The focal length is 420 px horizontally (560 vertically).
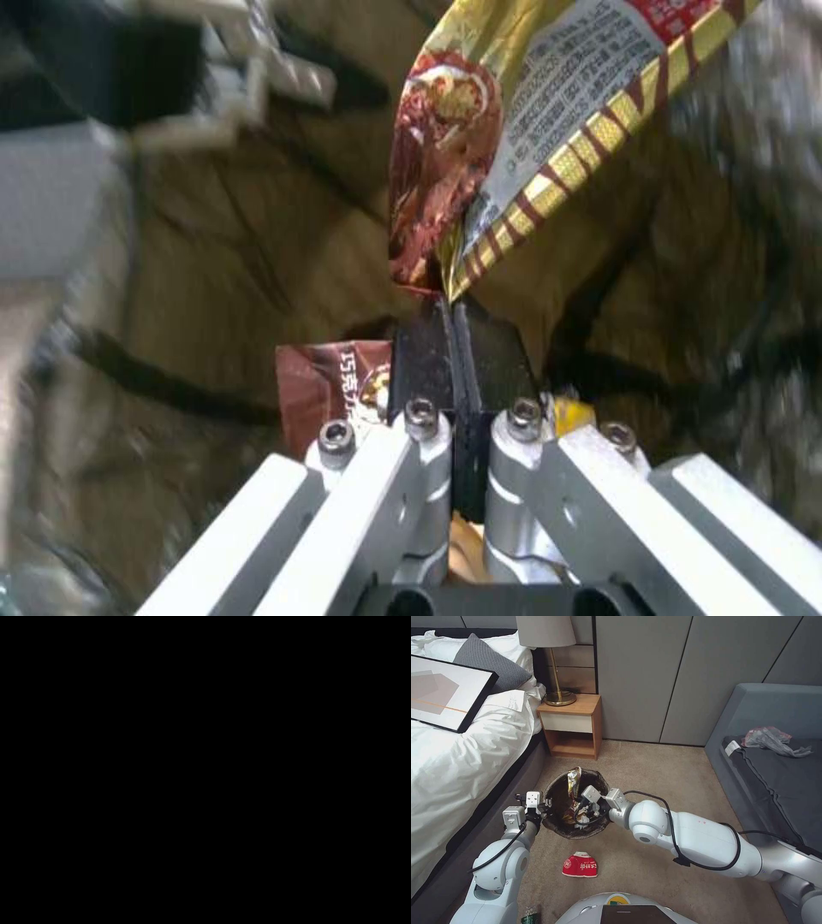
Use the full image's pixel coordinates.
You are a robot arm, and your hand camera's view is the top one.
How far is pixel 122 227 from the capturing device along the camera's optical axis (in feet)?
1.481

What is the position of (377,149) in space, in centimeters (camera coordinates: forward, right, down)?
(53.8, -4.5, -15.5)

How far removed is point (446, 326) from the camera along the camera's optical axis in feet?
0.409

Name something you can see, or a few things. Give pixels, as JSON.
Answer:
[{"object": "bin", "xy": [231, 317]}]

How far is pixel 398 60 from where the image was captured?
454 mm

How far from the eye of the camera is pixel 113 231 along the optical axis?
452mm

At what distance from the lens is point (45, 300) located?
1.651ft

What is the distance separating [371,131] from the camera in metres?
0.519

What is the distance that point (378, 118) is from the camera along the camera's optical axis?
0.507m

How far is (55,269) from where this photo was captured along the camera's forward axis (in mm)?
493
